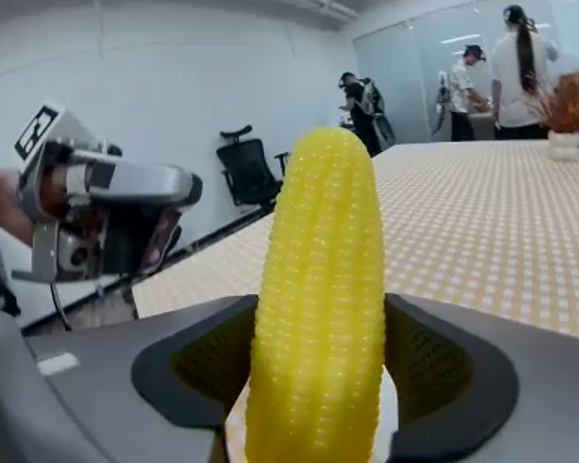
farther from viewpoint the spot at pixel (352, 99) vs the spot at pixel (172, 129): spot at pixel (352, 99)
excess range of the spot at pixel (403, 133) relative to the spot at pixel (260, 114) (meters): 0.81
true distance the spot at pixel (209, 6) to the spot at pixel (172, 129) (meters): 1.54
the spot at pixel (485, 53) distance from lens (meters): 1.75
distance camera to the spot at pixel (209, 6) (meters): 1.73
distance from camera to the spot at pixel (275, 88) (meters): 2.57
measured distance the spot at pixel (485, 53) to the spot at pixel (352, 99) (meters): 2.12
